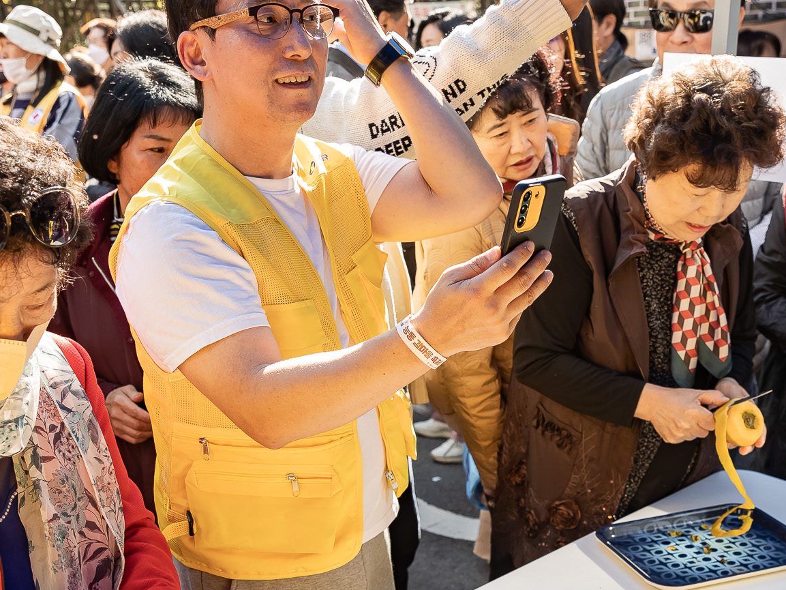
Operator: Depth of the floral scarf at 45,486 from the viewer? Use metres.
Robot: It's roughly 1.41 meters from the lens.
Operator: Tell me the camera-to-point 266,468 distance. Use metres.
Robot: Looks like 1.51 meters.
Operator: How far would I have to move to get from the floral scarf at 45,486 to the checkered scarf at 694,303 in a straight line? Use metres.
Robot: Just about 1.14 meters.
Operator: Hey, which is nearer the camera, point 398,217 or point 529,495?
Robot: Point 398,217, I think.
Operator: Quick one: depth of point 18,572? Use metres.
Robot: Point 18,572 sits about 1.39 meters away.
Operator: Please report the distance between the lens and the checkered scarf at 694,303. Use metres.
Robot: Estimated at 2.00 meters.
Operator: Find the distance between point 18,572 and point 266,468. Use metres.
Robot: Best guess: 0.33 meters.
